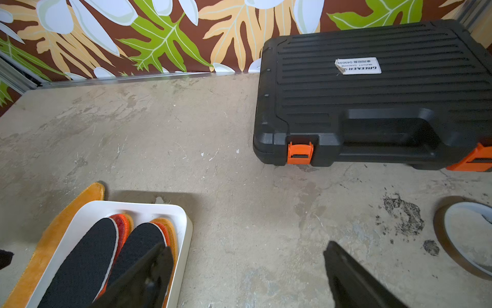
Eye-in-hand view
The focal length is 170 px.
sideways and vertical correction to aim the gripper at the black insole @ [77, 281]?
left by 23 centimeters, down by 16 centimeters
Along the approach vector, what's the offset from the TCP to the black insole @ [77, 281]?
7 centimeters
